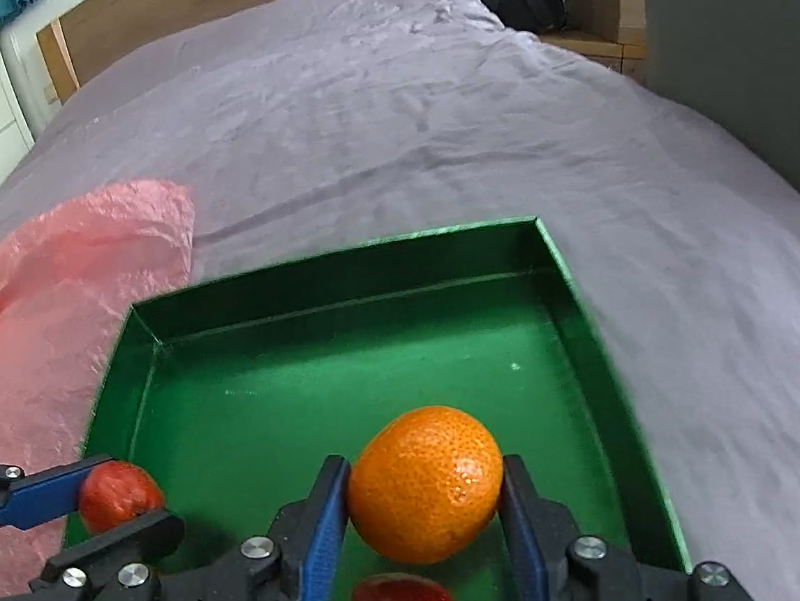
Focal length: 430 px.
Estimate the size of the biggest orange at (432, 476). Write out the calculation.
Actual size ≈ 4.2 cm
Edges: (373, 548), (478, 422)
Size in the image = √((478 − 373)² + (548 − 422)²) = 164 px
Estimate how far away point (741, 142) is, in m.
0.28
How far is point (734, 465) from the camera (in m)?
0.13
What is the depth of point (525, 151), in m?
0.29
